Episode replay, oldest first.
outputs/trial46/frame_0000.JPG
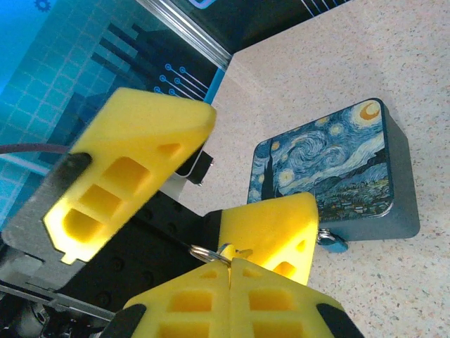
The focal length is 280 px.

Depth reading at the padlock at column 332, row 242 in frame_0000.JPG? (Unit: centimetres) 30.1
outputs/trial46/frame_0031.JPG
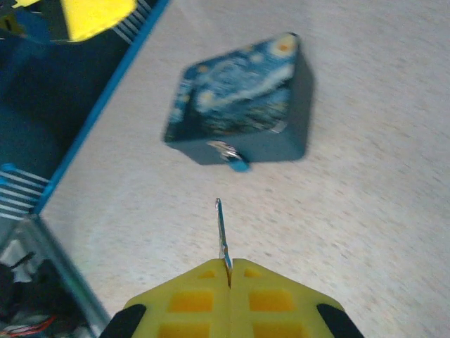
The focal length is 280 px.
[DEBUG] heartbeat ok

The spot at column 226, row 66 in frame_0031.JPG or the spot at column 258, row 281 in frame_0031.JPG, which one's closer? spot at column 258, row 281 in frame_0031.JPG
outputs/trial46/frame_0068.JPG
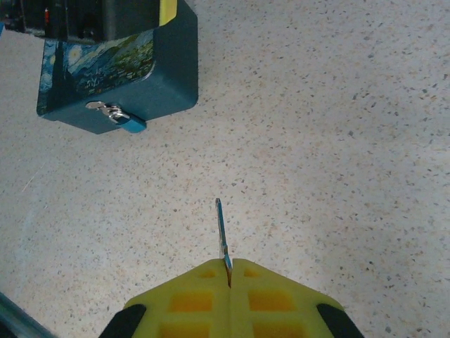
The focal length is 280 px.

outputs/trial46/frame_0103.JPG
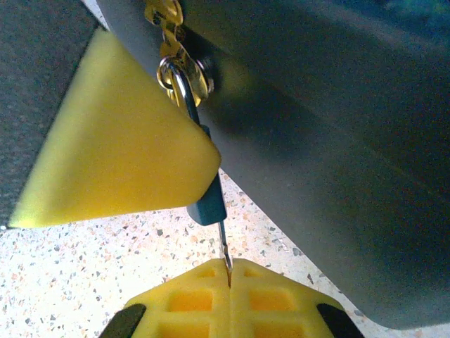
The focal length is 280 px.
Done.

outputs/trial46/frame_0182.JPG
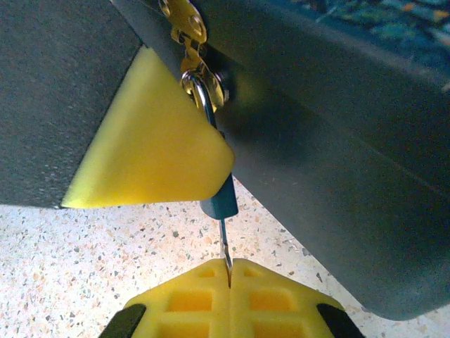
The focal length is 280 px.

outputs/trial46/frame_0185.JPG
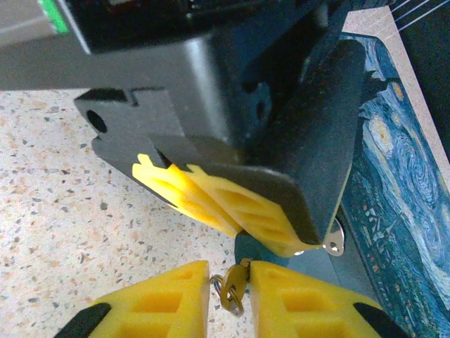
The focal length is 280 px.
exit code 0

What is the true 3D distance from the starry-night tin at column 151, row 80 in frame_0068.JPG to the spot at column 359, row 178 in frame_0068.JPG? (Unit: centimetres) 19.5
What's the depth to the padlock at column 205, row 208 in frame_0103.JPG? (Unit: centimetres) 7.4
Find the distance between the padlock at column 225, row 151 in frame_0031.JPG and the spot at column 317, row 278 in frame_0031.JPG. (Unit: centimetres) 17.0
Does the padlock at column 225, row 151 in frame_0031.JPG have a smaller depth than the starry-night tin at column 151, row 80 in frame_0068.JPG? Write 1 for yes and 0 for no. 0
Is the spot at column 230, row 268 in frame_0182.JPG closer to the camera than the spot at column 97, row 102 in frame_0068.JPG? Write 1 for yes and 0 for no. 1
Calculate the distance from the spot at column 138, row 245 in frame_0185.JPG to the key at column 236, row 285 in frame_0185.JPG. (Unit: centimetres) 6.6
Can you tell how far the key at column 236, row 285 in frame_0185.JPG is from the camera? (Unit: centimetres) 8.8
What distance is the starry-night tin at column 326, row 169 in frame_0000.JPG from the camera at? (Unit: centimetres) 28.7
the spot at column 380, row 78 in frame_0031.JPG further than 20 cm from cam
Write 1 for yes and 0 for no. 1
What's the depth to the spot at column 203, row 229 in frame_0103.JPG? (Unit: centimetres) 13.9
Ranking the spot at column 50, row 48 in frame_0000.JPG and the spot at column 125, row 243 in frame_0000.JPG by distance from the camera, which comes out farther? spot at column 50, row 48 in frame_0000.JPG
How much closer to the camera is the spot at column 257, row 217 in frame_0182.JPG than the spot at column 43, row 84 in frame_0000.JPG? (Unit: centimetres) 46.6
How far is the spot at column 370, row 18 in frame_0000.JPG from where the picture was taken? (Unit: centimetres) 44.0
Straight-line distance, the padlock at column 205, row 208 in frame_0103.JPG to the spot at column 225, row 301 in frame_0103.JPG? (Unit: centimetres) 2.3
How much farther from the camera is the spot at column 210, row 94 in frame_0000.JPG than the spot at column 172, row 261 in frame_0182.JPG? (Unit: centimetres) 67.7
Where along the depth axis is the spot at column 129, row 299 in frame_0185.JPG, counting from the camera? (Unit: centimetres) 6.7
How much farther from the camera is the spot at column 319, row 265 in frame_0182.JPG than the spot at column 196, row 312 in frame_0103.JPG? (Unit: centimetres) 6.4
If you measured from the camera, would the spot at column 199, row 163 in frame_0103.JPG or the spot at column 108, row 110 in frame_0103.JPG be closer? spot at column 108, row 110 in frame_0103.JPG
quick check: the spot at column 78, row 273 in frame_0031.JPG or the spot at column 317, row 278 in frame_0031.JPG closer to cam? spot at column 317, row 278 in frame_0031.JPG
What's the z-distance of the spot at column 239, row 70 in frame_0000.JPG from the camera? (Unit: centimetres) 72.4
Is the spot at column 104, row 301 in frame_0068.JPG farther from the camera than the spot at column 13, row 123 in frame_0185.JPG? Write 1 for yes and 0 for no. 1
